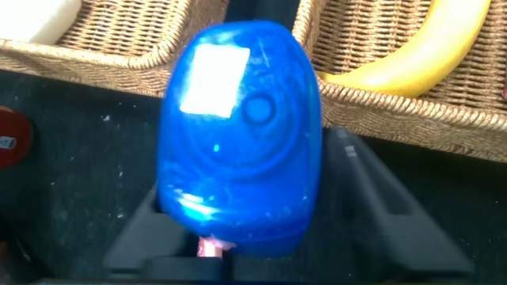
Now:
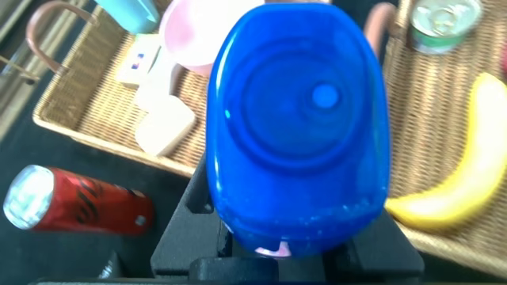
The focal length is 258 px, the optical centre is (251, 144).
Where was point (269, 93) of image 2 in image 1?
moved
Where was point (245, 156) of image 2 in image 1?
moved
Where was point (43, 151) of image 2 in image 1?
out of view
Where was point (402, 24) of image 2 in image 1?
out of view
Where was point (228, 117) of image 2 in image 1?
moved
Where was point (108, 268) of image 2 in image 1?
out of view
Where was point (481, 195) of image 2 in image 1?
[452, 45]
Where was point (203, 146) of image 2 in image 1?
[94, 38]
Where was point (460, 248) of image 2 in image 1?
[429, 101]
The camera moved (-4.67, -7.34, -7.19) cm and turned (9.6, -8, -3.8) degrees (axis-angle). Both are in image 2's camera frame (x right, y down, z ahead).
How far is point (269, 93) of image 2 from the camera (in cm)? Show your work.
Match in image 1: it moved, so can't triangulate
Estimated depth: about 6.4 cm
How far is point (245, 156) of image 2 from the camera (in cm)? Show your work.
Match in image 1: it moved, so can't triangulate
Estimated depth: about 6.2 cm
